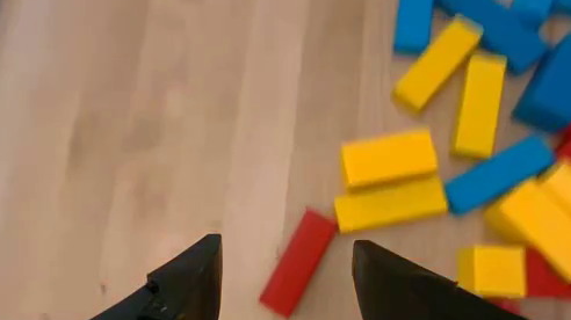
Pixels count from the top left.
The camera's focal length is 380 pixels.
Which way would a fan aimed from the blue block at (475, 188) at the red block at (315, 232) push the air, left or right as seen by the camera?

left

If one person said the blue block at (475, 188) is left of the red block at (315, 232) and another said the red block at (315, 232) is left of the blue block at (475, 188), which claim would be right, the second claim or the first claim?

the second claim

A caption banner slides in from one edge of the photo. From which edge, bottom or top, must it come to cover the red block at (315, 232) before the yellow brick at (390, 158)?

bottom

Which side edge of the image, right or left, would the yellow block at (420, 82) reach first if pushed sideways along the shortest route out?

right

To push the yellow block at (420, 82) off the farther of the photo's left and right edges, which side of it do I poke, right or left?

right

